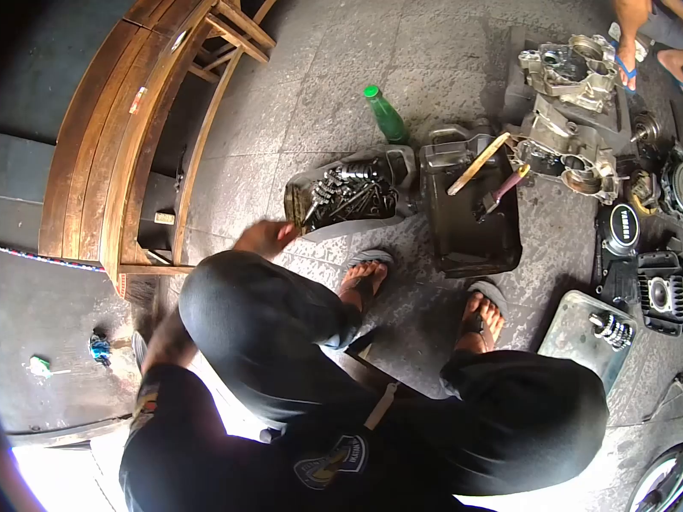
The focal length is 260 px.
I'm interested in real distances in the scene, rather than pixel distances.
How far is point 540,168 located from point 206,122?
99.0 centimetres

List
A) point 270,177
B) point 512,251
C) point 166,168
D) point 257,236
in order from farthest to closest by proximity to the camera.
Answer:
1. point 166,168
2. point 270,177
3. point 512,251
4. point 257,236

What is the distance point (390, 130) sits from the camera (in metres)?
0.518

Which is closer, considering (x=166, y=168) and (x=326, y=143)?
(x=326, y=143)

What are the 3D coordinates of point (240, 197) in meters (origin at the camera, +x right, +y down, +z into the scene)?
(-0.347, -0.195, 0.834)

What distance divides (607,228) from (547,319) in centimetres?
26.0

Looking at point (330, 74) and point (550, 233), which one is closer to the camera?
point (550, 233)

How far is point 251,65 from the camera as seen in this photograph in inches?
34.56

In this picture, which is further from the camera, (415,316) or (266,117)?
(266,117)

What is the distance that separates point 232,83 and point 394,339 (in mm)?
1214

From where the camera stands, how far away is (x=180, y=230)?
0.741 meters

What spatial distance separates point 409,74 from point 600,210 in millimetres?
624

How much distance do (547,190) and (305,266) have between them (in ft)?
2.110

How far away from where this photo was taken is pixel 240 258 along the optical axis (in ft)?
0.798

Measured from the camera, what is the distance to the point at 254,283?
0.227 meters

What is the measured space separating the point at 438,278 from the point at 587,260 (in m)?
0.370

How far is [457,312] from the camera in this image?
0.538 meters

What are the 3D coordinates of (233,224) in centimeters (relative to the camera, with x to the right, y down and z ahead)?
(-37.2, -10.5, 84.1)

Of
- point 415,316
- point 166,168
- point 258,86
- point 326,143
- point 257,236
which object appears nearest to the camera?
point 257,236

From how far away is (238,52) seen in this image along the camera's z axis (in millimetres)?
719

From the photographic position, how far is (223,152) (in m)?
0.893

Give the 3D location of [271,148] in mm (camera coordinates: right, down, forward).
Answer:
(-233, -345, 785)

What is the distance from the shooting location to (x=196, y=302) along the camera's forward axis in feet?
0.656
